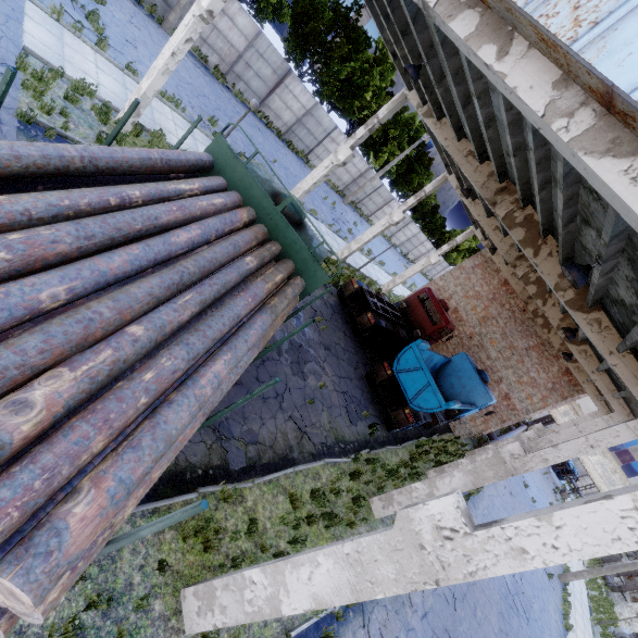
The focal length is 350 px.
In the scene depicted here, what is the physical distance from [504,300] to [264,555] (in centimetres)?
2138

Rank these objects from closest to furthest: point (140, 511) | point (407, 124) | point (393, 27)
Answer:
point (140, 511), point (393, 27), point (407, 124)

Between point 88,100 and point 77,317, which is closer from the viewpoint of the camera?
point 77,317

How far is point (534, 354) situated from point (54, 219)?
2403 cm

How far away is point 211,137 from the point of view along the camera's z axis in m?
16.3

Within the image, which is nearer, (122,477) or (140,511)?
(122,477)

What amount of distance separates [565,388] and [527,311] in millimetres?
4938

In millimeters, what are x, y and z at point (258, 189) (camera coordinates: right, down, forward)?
(-1141, -2394, 6488)

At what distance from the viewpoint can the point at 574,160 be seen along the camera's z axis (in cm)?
384

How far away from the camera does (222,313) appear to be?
425cm

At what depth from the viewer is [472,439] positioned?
25947 mm

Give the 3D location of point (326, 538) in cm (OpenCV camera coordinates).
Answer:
(18, 562, 877)

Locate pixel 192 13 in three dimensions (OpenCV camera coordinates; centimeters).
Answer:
(-338, -814, 939)

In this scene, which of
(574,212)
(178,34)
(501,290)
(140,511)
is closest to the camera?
(140,511)

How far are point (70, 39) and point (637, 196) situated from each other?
15911mm

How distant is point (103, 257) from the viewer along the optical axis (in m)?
3.32

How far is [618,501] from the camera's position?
2.97 meters

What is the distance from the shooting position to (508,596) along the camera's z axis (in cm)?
1605

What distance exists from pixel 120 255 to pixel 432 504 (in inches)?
164

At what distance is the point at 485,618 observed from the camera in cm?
1319

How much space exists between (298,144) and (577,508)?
30.8 m

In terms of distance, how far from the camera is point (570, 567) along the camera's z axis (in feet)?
90.3

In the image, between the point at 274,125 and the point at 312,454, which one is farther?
the point at 274,125
